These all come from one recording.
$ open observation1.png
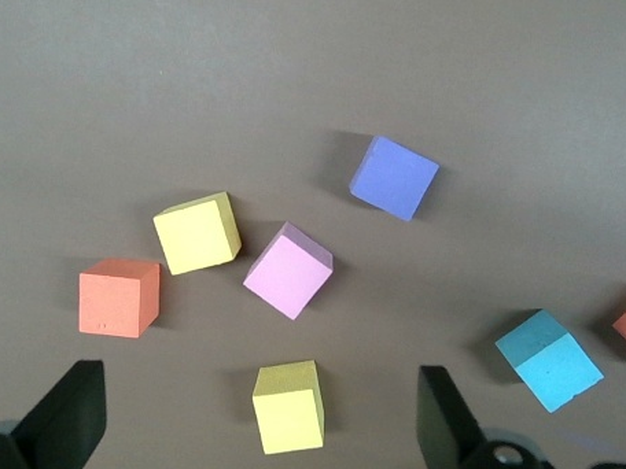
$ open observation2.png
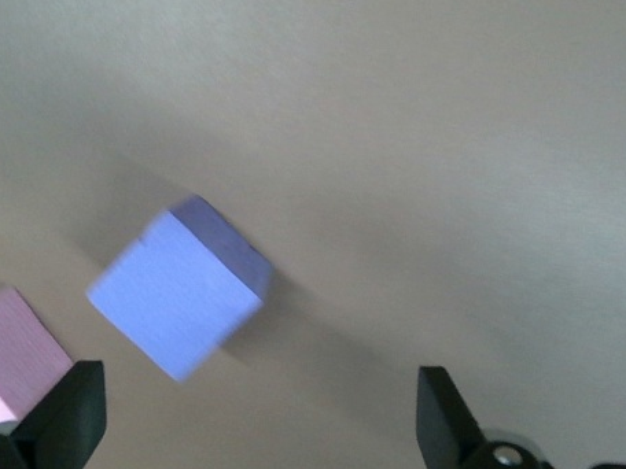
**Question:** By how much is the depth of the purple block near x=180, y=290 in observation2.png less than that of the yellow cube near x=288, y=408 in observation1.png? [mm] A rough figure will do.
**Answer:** 269

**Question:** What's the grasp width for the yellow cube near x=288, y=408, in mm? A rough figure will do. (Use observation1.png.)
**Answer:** 67

